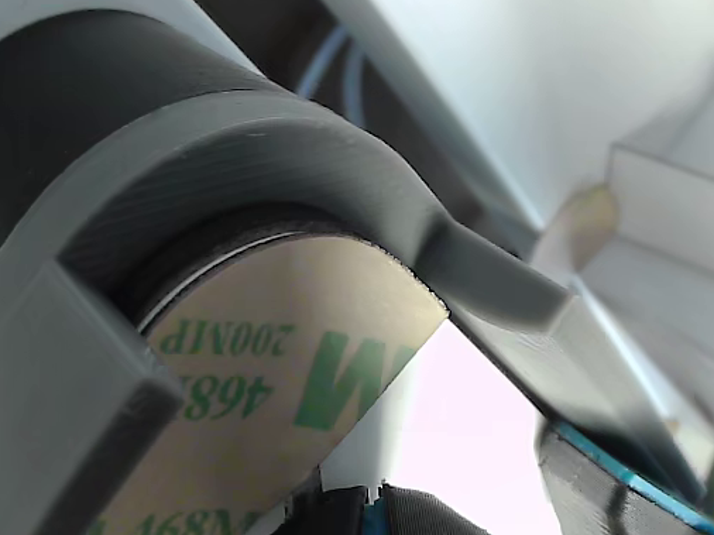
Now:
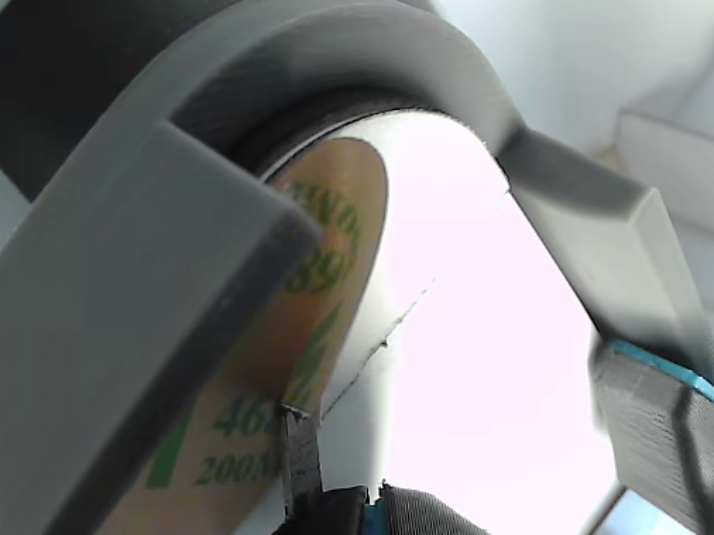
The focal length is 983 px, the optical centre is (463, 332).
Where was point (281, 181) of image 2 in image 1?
[166, 321]
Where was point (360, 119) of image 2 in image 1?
[250, 248]
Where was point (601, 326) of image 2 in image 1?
[545, 410]
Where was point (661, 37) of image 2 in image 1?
[655, 69]
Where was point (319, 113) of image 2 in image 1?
[209, 242]
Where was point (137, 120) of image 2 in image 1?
[28, 257]
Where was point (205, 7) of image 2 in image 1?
[105, 122]
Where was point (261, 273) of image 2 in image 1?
[125, 437]
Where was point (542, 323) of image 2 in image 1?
[478, 415]
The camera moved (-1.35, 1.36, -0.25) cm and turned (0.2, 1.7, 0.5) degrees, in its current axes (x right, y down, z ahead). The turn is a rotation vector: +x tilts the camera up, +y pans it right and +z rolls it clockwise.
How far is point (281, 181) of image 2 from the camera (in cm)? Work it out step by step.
Match in image 1: (166, 321)
Lens distortion: too large to triangulate
Estimated depth ≈ 9.0 cm
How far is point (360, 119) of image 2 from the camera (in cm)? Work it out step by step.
Match in image 1: (250, 248)
Lens distortion: small
Without the rotation = (250, 248) rotated by (-0.2, -1.7, -0.5) degrees = (219, 253)
Disparity in x = 219 − 360 = -141 px
Pixels from centre = 219 − 463 = -244 px
Depth = (focal length × move right − pixels from centre × move ahead) ÷ disparity = (983 × (-1.35) − (-244) × (-0.25)) ÷ (-141) = (-1327.05 − 61) ÷ (-141) = -1388.05 ÷ (-141) = 9.8 cm
